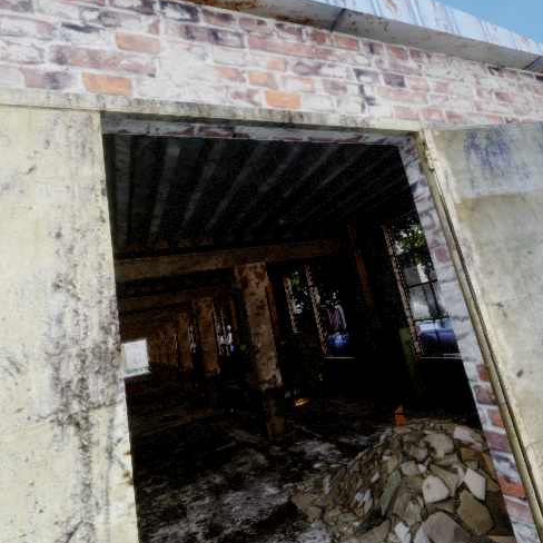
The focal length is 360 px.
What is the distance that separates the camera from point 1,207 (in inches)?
74.9

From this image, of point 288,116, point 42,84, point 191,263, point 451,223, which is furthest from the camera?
point 191,263

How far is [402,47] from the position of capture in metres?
3.46

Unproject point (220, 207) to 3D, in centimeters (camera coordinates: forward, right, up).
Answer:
(614, -87, 114)

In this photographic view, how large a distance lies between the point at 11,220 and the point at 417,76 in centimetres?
370

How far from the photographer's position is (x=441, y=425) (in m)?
4.94

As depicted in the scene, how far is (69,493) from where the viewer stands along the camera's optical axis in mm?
1795

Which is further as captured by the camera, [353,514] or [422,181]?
[353,514]

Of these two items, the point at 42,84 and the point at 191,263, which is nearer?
the point at 42,84

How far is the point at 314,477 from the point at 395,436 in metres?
1.58

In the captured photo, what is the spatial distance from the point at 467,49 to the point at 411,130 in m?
1.55

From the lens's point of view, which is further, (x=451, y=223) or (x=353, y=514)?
(x=353, y=514)

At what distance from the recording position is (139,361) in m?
63.3

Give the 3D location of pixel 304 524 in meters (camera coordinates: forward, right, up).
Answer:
(4.61, 0.41, -3.02)

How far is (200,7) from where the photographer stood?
8.66ft

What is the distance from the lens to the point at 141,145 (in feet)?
13.4

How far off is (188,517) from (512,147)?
20.6 feet

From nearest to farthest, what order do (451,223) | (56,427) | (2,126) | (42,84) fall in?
(56,427) → (2,126) → (42,84) → (451,223)

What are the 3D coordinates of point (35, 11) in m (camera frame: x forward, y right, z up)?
(2.17, -1.50, 1.66)

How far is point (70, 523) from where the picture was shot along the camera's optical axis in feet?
5.83

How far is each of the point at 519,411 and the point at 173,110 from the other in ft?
11.4

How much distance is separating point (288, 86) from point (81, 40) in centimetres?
149

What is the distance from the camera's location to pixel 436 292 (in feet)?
111
